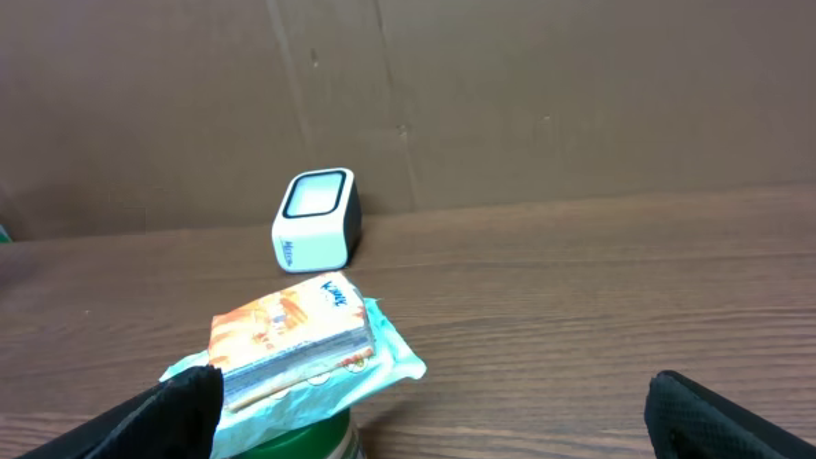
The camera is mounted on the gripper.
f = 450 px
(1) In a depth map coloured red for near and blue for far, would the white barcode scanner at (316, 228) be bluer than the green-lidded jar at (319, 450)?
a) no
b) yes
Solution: b)
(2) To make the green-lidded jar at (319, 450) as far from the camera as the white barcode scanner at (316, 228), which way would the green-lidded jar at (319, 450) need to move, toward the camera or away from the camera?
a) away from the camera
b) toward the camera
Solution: a)
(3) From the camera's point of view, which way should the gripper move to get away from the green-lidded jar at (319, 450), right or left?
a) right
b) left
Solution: a)
